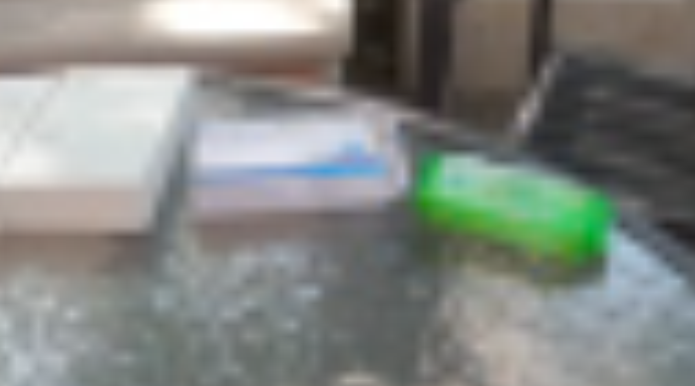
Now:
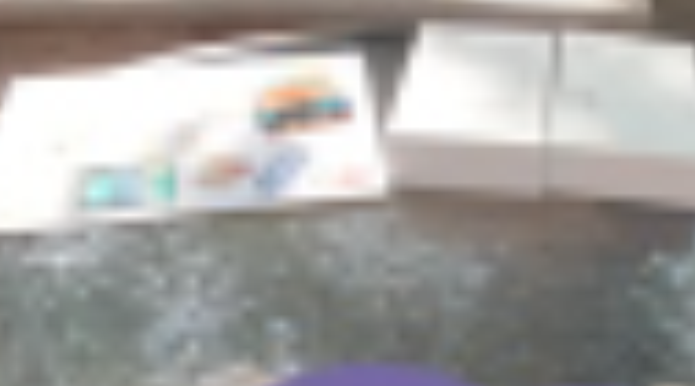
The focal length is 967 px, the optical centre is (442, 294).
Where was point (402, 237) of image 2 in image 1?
out of view
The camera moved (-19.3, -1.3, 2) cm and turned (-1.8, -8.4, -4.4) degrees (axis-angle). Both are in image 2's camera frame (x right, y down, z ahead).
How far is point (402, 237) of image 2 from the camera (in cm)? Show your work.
Match in image 1: out of view, so can't triangulate
Depth ≈ 42.1 cm
